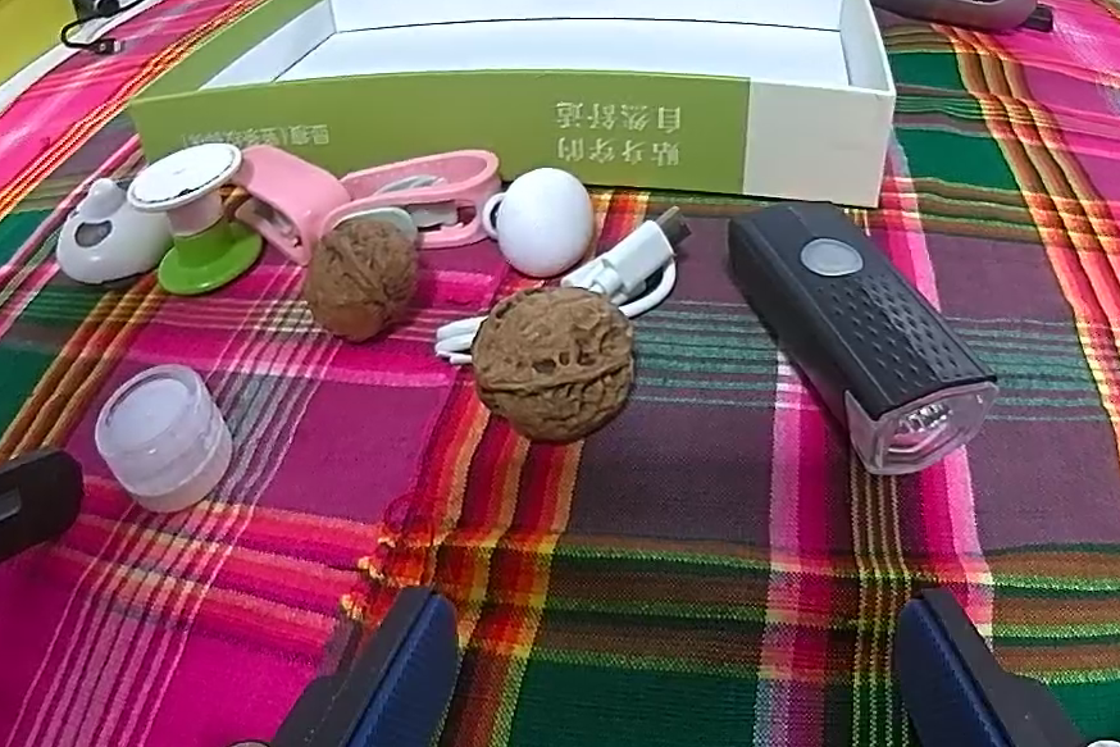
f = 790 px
<question>Scanning the image from right to left, is the black torch passed before the white ball?
(1) yes (2) no</question>
<answer>(1)</answer>
<question>To set a cup down right next to the black torch, which side of the image should it go on, left or right?
(1) right (2) left</question>
<answer>(1)</answer>
